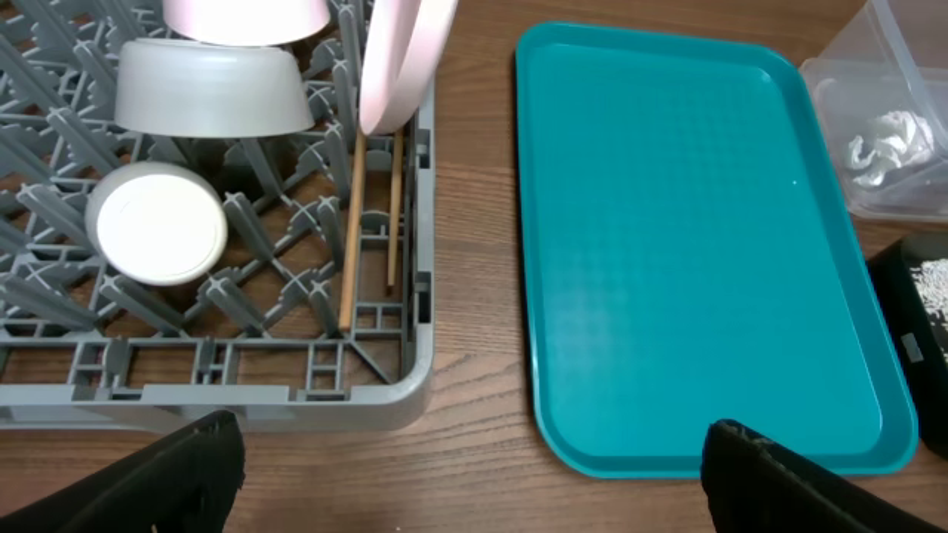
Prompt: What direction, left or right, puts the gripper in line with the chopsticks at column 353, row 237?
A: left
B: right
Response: A

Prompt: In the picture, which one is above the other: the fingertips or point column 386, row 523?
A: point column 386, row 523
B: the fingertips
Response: B

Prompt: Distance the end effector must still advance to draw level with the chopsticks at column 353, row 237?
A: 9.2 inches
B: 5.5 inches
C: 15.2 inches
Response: A

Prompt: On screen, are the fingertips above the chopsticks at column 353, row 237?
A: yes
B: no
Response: B

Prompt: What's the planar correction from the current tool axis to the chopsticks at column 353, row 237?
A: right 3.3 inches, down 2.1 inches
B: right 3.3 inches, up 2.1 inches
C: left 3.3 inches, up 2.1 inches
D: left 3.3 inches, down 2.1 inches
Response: D

